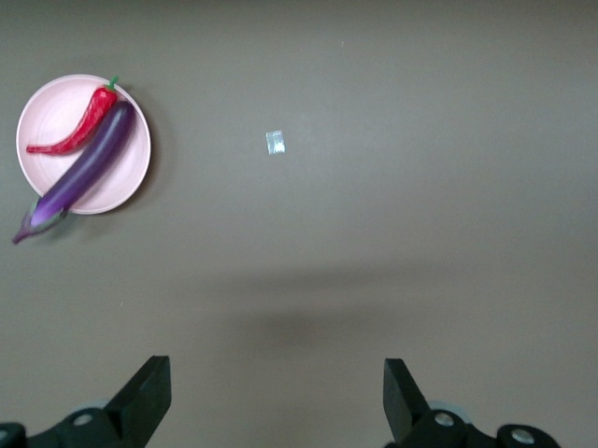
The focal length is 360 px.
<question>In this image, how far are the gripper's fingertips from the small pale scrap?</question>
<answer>About 42.4 cm from the small pale scrap.</answer>
